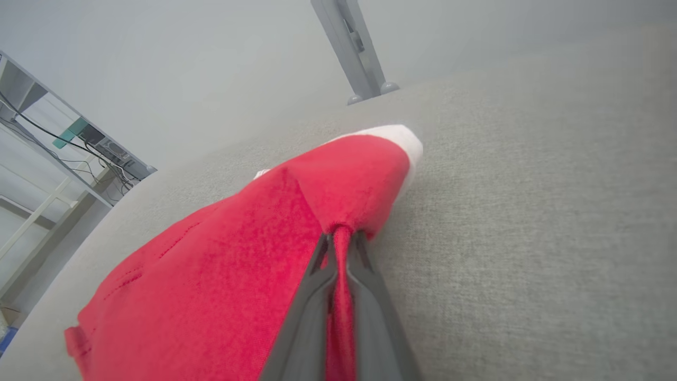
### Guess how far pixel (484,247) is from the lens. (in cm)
12.3

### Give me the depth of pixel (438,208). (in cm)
14.9

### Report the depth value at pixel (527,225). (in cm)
12.1

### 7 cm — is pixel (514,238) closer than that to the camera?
no

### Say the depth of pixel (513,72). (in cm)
20.5

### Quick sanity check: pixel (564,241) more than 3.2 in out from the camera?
yes

